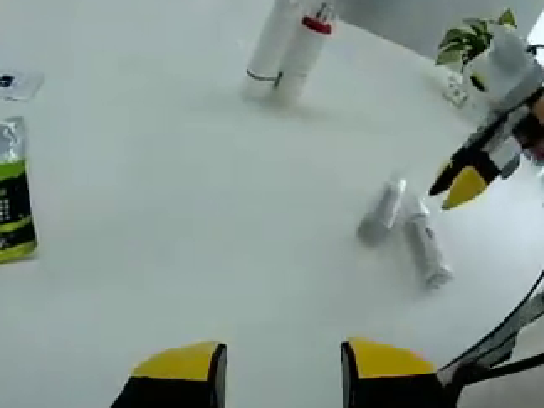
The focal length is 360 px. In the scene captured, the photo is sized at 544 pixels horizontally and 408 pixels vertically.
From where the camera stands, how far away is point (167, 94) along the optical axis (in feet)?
1.278

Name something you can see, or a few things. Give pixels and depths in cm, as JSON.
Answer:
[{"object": "table", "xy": [162, 193], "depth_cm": 28.3}]

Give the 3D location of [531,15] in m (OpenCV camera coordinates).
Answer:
(1.871, -1.318, 1.772)

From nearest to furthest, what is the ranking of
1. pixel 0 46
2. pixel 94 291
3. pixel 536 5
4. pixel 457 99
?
pixel 94 291 < pixel 0 46 < pixel 457 99 < pixel 536 5

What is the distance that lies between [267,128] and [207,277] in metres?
0.231

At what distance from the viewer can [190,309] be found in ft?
0.730

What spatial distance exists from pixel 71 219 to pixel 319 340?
20.0 cm

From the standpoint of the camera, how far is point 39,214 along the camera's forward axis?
0.715ft

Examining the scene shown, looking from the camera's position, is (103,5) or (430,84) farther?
(430,84)

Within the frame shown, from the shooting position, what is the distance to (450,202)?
32.0 cm

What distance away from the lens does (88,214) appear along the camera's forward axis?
23.9cm

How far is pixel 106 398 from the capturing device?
0.159m

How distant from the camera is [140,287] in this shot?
0.218 metres

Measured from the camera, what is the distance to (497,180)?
0.667 meters

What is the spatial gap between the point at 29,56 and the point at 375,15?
3.303m

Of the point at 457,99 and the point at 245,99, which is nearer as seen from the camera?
the point at 245,99

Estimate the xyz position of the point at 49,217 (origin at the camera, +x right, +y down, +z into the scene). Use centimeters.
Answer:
(-16.1, 1.2, 22.1)

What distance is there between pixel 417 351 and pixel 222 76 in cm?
42.0
